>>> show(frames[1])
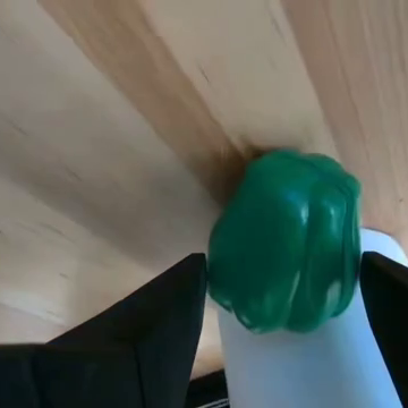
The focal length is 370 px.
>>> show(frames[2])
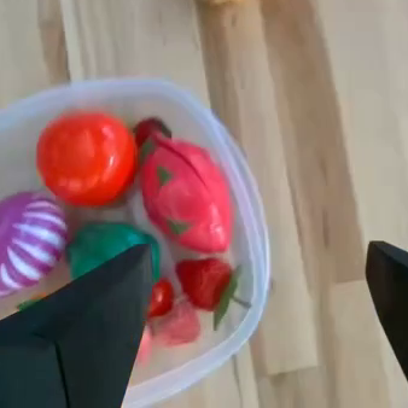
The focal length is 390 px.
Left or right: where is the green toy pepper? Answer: Left
